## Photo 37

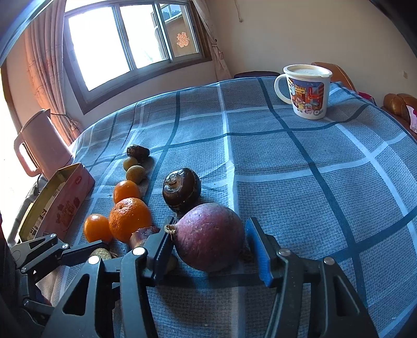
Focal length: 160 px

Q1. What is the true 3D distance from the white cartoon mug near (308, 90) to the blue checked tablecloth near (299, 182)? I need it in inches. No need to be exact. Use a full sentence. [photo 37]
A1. The white cartoon mug near (308, 90) and the blue checked tablecloth near (299, 182) are 7 inches apart.

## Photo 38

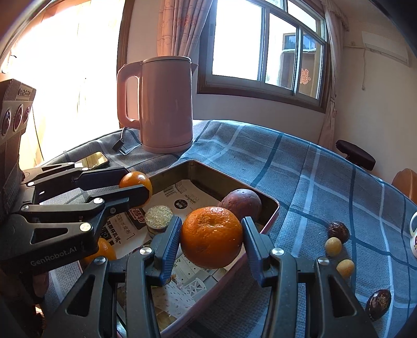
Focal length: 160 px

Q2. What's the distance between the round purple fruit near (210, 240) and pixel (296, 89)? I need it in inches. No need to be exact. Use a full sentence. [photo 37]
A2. Taking depth into account, the round purple fruit near (210, 240) and pixel (296, 89) are 11 inches apart.

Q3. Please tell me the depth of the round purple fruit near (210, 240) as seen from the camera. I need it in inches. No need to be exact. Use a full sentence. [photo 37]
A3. The round purple fruit near (210, 240) lies at roughly 3 inches from the camera.

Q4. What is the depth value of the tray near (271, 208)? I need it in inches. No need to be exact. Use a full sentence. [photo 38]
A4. The tray near (271, 208) sits 7 inches from the camera.

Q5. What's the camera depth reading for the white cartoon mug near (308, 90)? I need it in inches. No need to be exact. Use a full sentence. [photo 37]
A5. The distance between the lens and the white cartoon mug near (308, 90) is 8 inches.

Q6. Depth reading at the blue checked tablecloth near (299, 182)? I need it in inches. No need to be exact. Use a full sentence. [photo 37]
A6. From the look of it, the blue checked tablecloth near (299, 182) is 6 inches from the camera.

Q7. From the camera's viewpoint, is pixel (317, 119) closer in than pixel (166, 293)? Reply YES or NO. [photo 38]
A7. NO

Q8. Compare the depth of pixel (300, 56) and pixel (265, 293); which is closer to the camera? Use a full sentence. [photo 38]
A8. Pixel (300, 56) and pixel (265, 293) differ in depth, and the closer of them is pixel (265, 293).

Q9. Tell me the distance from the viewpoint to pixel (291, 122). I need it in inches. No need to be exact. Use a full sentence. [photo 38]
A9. Measured from the camera, pixel (291, 122) is 60 inches away.

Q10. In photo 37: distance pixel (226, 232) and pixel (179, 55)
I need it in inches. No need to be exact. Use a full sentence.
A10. The distance of pixel (226, 232) from pixel (179, 55) is about 85 inches.

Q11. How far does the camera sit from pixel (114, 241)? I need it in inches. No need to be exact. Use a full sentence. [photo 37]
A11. From the lens, pixel (114, 241) is about 6 inches away.

